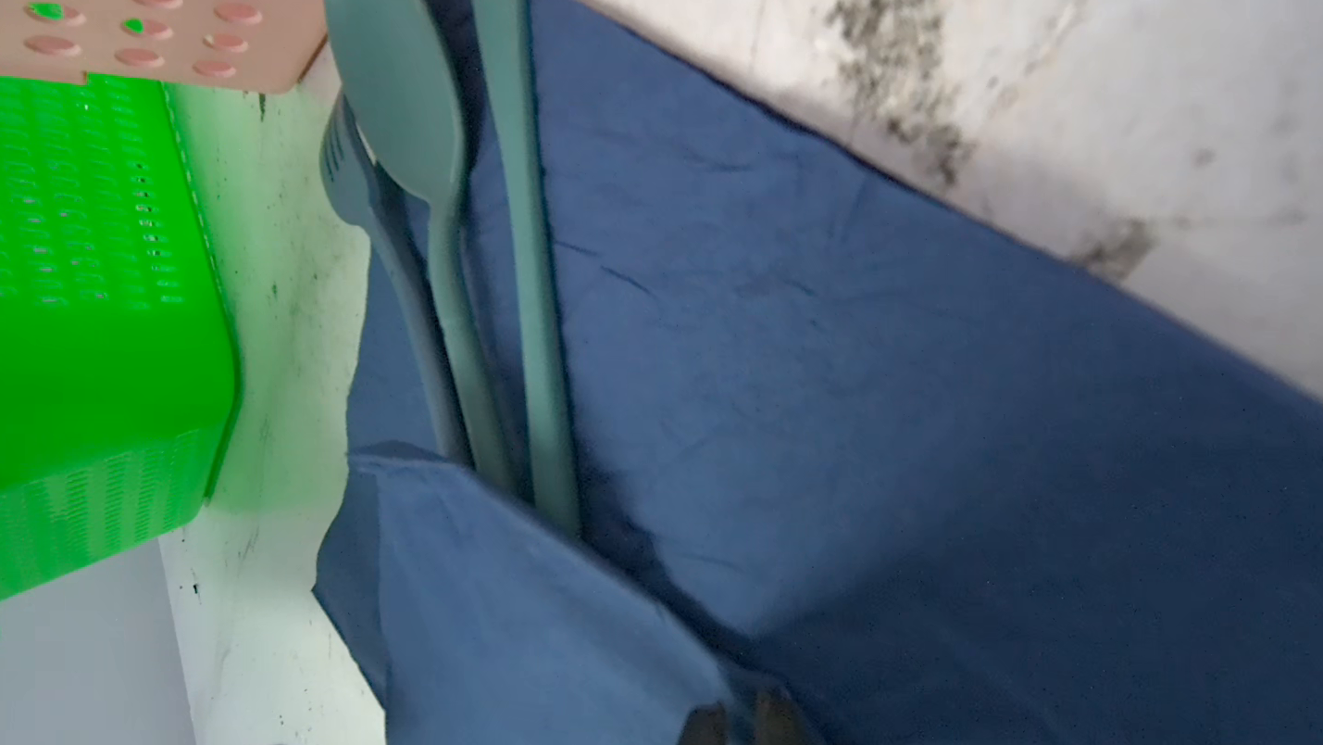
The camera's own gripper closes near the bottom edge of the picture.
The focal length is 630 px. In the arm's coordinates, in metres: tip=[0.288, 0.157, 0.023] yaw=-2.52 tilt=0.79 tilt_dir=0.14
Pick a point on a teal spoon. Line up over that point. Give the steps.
Teal spoon: at (391, 58)
Spot straight below the gripper: (733, 731)
Gap right in the image ≈ -0.081 m
Gap up in the image ≈ 0.106 m
Image right, in the arm's axes = (cos(yaw), sin(yaw)) = (cos(-2.52), sin(-2.52)) = (-0.813, -0.582)
Image up, in the arm's axes = (-sin(yaw), cos(yaw)) = (0.582, -0.813)
Move = gap right × image right + gap up × image up = -0.081 × (-0.813, -0.582) + 0.106 × (0.582, -0.813) = (0.128, -0.039) m
New position = tip + move = (0.288, 0.157) + (0.128, -0.039) = (0.416, 0.118) m
Distance to move = √(0.128² + (-0.039)²) = 0.134 m
Lined up already (within 0.02 m)? 0.134 ≥ 0.02, so no
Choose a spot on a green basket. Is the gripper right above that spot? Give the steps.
Green basket: at (45, 340)
Spot straight below the gripper: (733, 731)
Gap right in the image ≈ -0.283 m
Gap up in the image ≈ 0.045 m
Image right, in the arm's axes = (cos(yaw), sin(yaw)) = (cos(-2.52), sin(-2.52)) = (-0.813, -0.582)
Image up, in the arm's axes = (-sin(yaw), cos(yaw)) = (0.582, -0.813)
Move = gap right × image right + gap up × image up = -0.283 × (-0.813, -0.582) + 0.045 × (0.582, -0.813) = (0.256, 0.128) m
New position = tip + move = (0.288, 0.157) + (0.256, 0.128) = (0.544, 0.285) m
Distance to move = √(0.256² + 0.128²) = 0.286 m
Lined up (within 0.02 m)? 0.286 ≥ 0.02, so no
